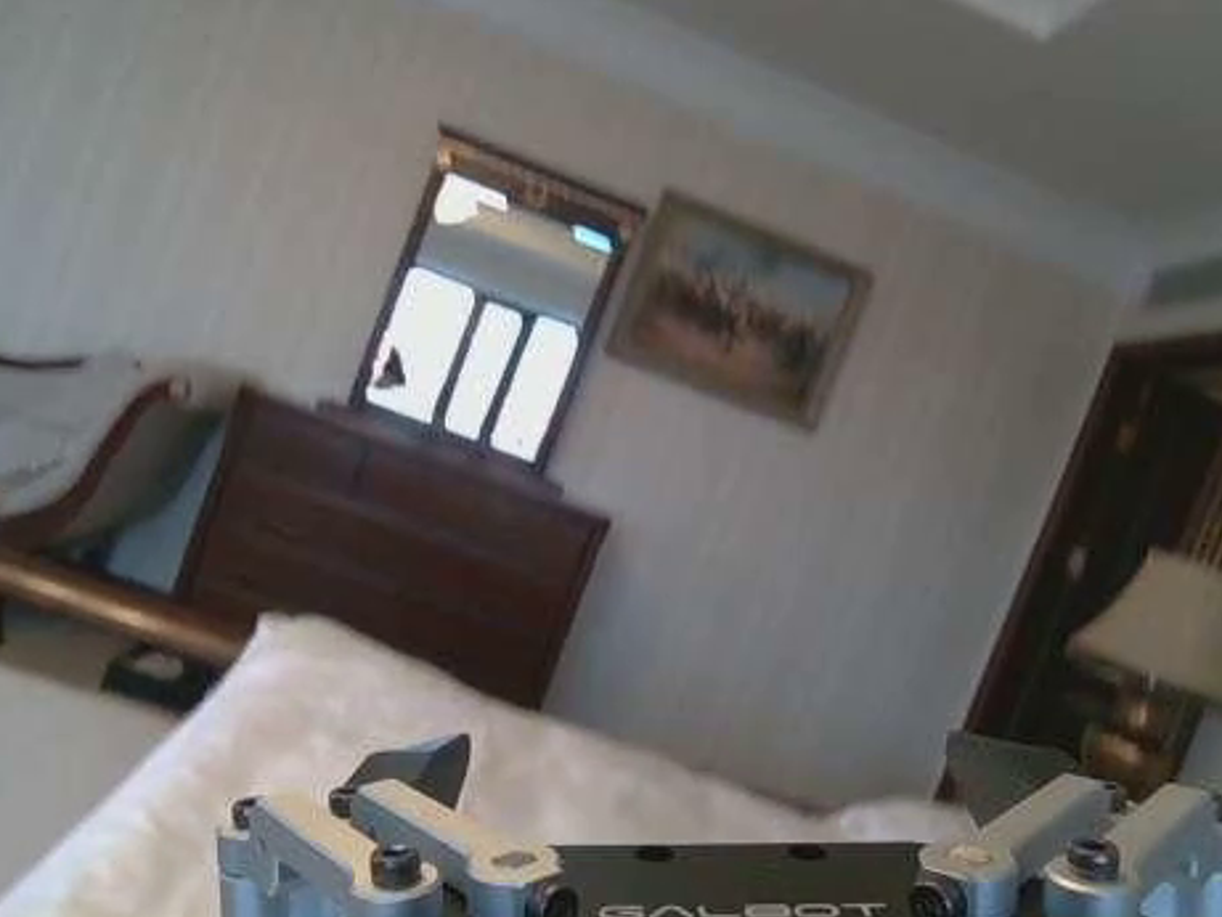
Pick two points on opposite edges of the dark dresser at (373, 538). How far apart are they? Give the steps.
Physical size: about 113.8 cm
Edges: (210, 491), (579, 599)
Size in the image = sqrt((579 - 210)^2 + (599 - 491)^2) = 384 px
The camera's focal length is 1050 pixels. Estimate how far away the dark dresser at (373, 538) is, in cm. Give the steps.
Distance from the camera = focal length * physical size / size in the image = 1050 * 113.8 / 384 = 311.2 cm
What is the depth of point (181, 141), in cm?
340.7
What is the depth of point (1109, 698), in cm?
371.3
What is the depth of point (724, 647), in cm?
378.5
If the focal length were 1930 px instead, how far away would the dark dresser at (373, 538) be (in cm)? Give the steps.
Distance from the camera = focal length * physical size / size in the image = 1930 * 113.8 / 384 = 572.0 cm
